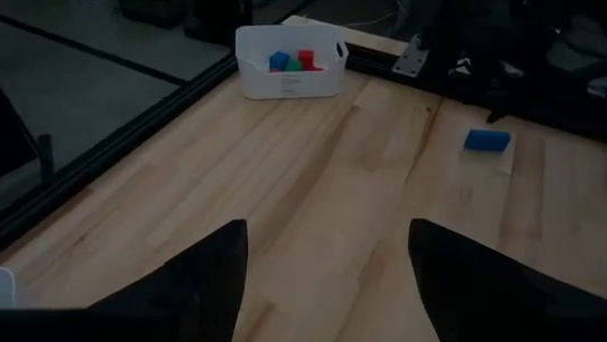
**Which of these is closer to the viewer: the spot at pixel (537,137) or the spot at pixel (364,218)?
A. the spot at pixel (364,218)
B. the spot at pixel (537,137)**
A

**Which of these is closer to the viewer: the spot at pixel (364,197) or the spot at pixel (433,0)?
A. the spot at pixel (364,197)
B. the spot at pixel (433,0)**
A

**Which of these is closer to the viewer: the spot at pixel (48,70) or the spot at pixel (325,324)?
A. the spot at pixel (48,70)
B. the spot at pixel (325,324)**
B

